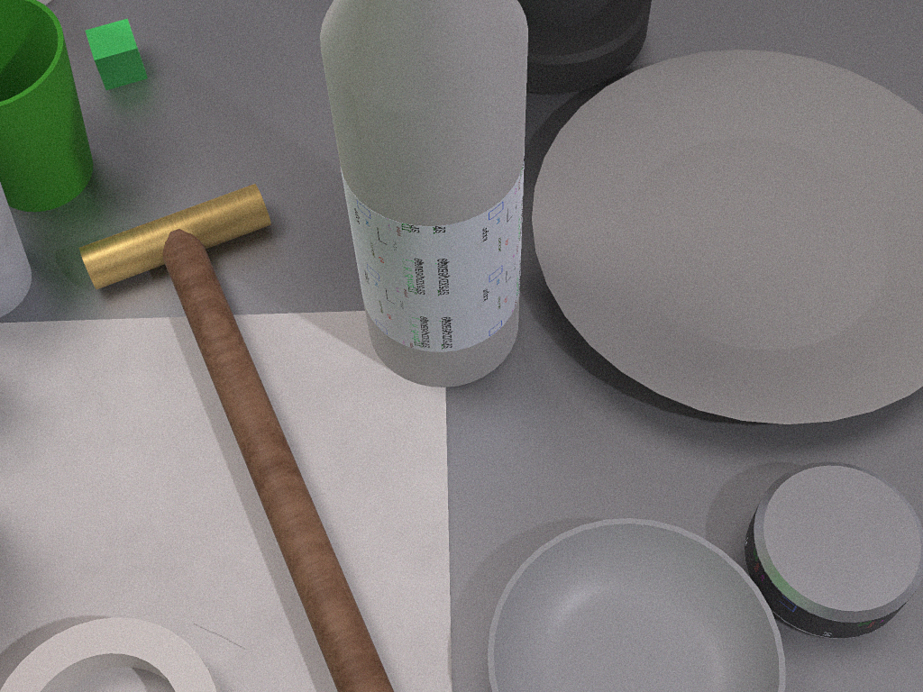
What's the range from the camera to the plate located at <743, 234>?
A: 74.4 cm
B: 33.9 cm
A
how far apart the can located at <835, 550> and the block located at <116, 54>
A: 29.0 cm
B: 53.4 cm
B
Tell me how far into the scene point <395, 317> sits, measured from the camera.
A: 33.1 cm
B: 64.6 cm
B
What depth does the camera see the block located at <116, 54> at?
A: 140.5 cm
B: 79.7 cm
C: 45.2 cm
D: 25.7 cm
B
